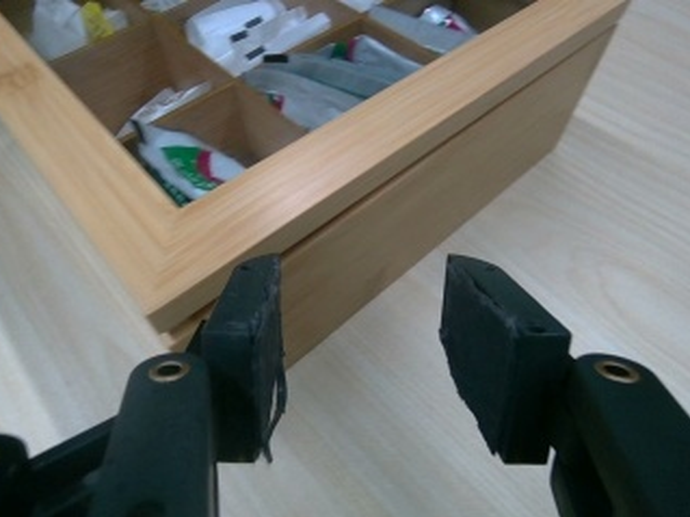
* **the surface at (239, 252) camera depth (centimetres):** 12.1
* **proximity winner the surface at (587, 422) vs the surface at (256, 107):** surface at (587, 422)
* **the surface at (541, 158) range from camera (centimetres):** 26.7
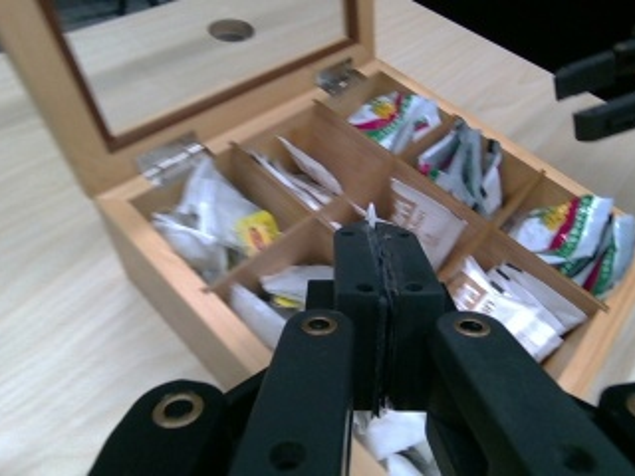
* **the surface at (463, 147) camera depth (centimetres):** 27.6
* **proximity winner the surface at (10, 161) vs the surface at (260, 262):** surface at (260, 262)
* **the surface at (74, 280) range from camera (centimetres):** 27.4
